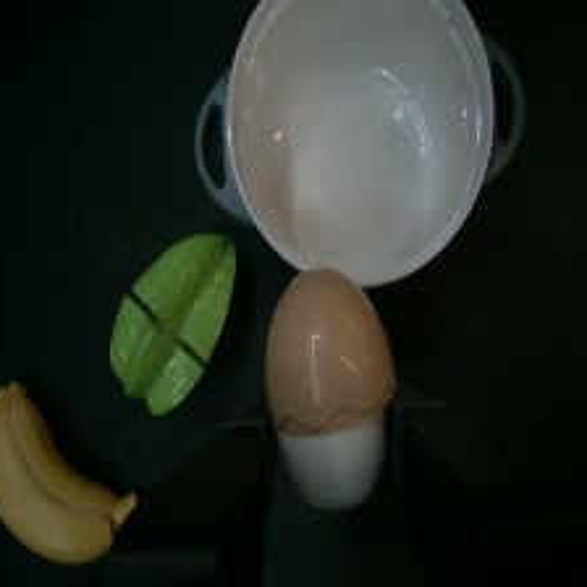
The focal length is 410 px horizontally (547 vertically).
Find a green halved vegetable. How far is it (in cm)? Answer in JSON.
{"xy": [174, 321], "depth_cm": 19.9}
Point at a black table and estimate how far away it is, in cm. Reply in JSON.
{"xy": [575, 315], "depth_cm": 22.5}
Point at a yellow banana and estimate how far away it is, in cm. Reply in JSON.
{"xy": [48, 483], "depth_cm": 20.9}
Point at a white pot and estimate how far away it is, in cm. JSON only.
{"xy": [365, 132], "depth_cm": 23.1}
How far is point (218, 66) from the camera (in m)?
0.24
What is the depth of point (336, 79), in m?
0.23
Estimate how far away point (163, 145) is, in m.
0.24
